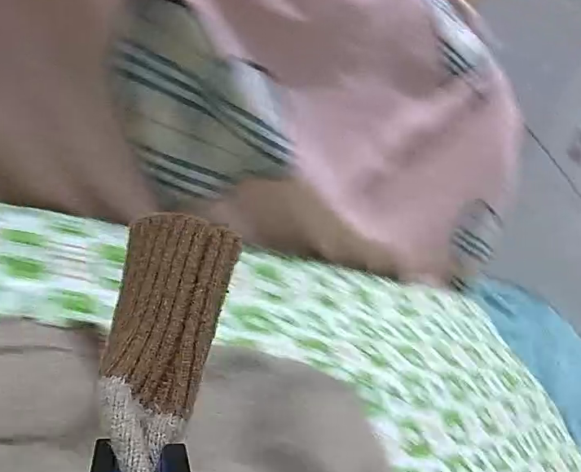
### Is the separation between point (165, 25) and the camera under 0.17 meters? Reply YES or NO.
NO.

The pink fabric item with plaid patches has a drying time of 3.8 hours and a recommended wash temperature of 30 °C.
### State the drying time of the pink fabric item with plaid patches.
3.8 hours

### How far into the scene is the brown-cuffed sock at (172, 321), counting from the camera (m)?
0.128 meters.

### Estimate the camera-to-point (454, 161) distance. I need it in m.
0.729 meters.

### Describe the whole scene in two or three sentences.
A gripper at the bottom edge holds a knitted item with a ribbed brown cuff and a pale lower part. Behind it is a green-and-white patterned cloth with a greyish-brown fabric item lying on it, and a pink fabric item with plaid patches is at the top. A grey surface and some blue material are visible at the right.

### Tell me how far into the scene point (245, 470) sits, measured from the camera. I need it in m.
0.278 meters.

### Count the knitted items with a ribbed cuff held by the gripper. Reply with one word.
One

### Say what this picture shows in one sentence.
It shows a gripper holding up a knitted, sock-like item above a patterned cloth, with other fabric items around it.

